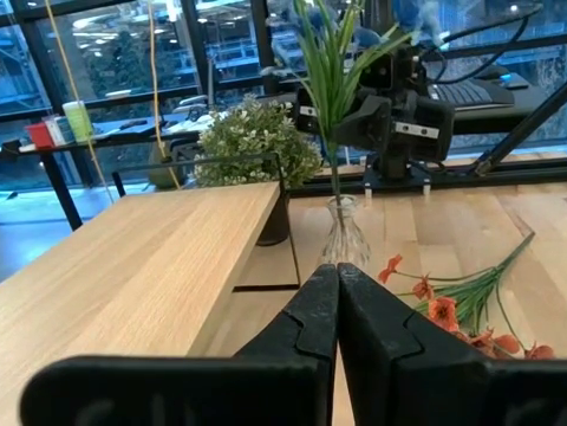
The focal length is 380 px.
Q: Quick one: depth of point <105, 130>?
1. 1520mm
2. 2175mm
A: 2
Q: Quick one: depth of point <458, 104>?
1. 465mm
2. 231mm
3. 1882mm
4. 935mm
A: 4
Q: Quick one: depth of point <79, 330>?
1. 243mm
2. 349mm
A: 1
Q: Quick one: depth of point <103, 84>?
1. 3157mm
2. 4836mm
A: 1
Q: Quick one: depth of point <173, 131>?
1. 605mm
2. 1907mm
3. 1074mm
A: 2
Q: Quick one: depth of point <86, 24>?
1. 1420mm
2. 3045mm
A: 2
